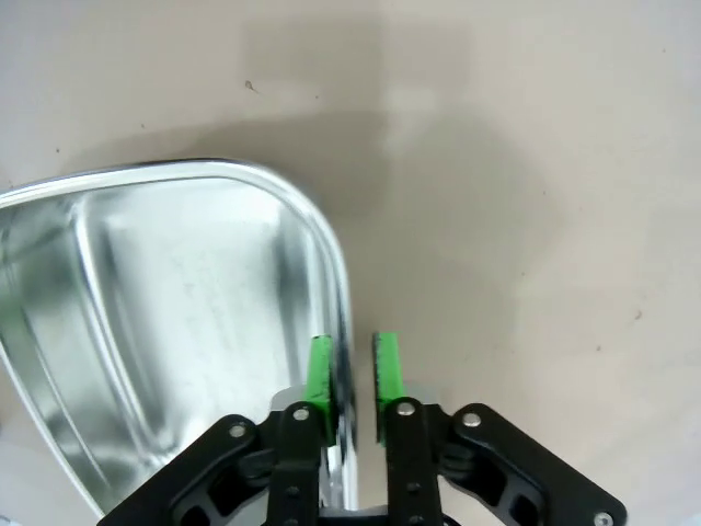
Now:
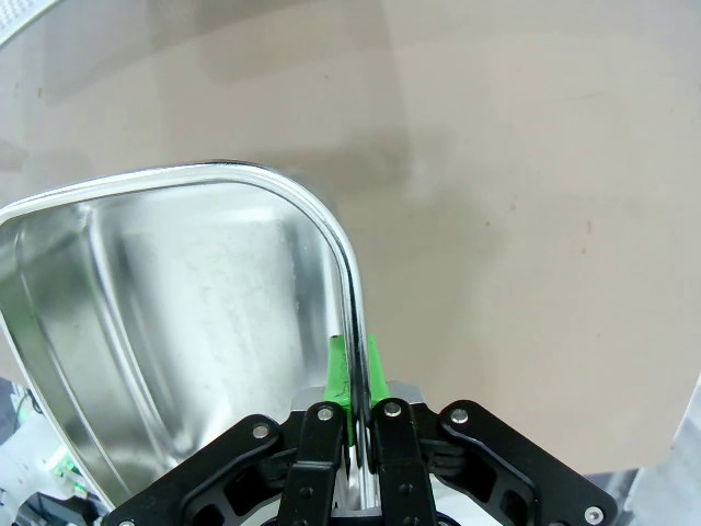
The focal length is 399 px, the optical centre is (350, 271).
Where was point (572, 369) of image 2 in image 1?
[659, 471]
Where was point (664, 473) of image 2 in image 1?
out of view
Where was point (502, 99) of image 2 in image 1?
[645, 111]
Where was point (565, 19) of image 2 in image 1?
out of view
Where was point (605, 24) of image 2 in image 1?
out of view
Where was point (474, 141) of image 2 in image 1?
[596, 208]
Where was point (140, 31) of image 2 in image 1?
out of view
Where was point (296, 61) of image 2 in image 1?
[170, 59]
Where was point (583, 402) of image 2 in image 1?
[661, 492]
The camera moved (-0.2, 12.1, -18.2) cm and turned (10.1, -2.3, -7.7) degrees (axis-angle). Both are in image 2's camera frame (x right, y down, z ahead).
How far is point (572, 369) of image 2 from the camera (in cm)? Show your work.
In image 1: (659, 471)
Lens distortion: too large to triangulate
Depth ≈ 35.1 cm
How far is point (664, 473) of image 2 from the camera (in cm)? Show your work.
In image 1: out of view, so can't triangulate
Depth ≈ 37.3 cm
